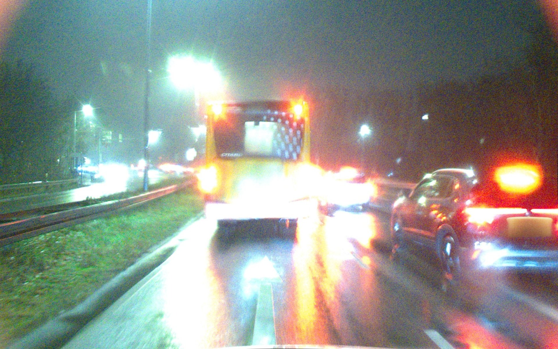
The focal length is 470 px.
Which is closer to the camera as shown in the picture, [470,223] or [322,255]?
[470,223]

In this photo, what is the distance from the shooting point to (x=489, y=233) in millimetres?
6107

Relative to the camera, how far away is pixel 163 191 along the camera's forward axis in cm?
1817

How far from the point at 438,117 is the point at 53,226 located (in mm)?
43410

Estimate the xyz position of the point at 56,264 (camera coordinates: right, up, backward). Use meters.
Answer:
(-3.48, -1.36, -7.21)

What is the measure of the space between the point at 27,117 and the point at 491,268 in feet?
158

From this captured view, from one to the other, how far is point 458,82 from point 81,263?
44.0m

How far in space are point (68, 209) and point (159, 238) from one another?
76.7 inches

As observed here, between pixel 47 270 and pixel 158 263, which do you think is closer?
pixel 47 270

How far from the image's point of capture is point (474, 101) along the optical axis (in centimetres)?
4554

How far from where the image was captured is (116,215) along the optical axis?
11.2 m

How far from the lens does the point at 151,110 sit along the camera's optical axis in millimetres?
15827

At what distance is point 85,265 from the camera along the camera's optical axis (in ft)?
24.1

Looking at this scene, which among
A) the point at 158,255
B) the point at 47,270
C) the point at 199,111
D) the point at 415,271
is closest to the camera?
the point at 47,270

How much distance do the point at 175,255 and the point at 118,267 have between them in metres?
1.40

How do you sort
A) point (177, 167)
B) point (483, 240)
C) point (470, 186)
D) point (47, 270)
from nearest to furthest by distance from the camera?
1. point (483, 240)
2. point (470, 186)
3. point (47, 270)
4. point (177, 167)

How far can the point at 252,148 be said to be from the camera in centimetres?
1070

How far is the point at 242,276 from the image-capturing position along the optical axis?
10543 millimetres

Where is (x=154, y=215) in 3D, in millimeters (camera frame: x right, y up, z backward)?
(-3798, -1236, -13836)

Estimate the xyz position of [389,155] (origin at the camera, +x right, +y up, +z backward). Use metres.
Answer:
(14.11, 2.06, -62.63)

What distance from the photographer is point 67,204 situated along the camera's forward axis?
33.4 feet

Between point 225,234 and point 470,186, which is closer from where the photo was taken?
point 470,186

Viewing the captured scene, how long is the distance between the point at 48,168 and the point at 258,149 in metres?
37.5
